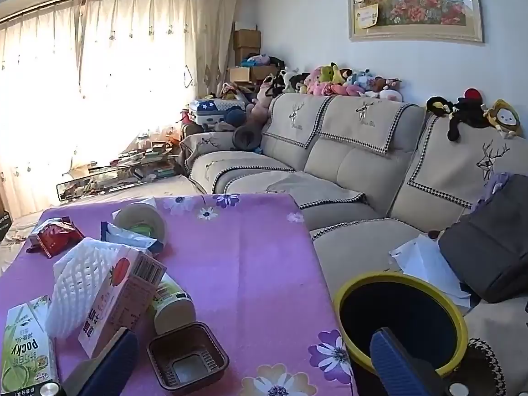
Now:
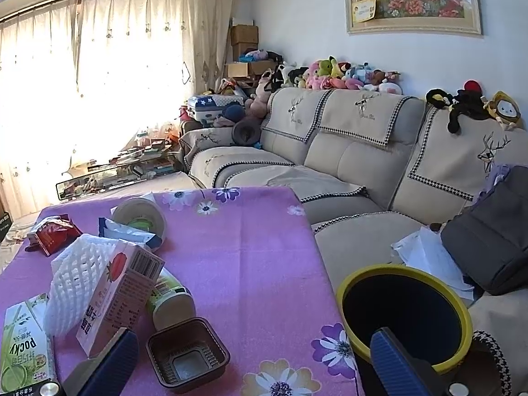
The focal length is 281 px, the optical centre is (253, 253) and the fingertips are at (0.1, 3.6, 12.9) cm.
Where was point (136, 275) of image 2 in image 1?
[139, 281]
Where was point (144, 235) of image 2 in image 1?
[146, 240]
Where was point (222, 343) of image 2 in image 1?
[222, 347]
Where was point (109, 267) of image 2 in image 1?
[111, 271]
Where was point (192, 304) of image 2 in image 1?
[192, 309]
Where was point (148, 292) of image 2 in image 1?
[150, 297]
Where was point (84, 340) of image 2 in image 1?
[86, 342]
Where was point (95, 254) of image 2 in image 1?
[98, 259]
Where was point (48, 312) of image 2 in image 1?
[50, 314]
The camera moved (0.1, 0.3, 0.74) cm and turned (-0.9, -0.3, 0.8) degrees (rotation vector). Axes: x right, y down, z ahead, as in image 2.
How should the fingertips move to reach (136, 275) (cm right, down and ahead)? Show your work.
Match in image 1: (139, 281)
Lens distortion: small
With the camera's turn undone = (139, 281) rotated by (0.9, 0.3, -0.8) degrees = (141, 278)
Shift in x = 141 - 136 = 5 px, too small to triangulate
Estimated depth ≈ 25.2 cm
Right of the camera ≈ -11.2 cm
Down from the camera ≈ 2.2 cm
Offset = (right, down, depth) - fingertips = (-11.2, 2.2, 25.2) - (0.1, 3.6, 12.9) = (-11.3, -1.4, 12.3) cm
Between the fingers? no
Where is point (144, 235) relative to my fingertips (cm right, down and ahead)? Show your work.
Match in image 1: (146, 240)
Lens distortion: small
With the camera's turn undone = (146, 240) rotated by (0.9, 0.3, -0.8) degrees = (147, 237)
Shift in x = 147 - 144 = 3 px, too small to triangulate
Estimated depth ≈ 34.5 cm
Right of the camera ≈ -14.2 cm
Down from the camera ≈ -2.2 cm
Offset = (right, down, depth) - fingertips = (-14.2, -2.2, 34.5) - (0.1, 3.6, 12.9) = (-14.3, -5.8, 21.6) cm
Between the fingers? no
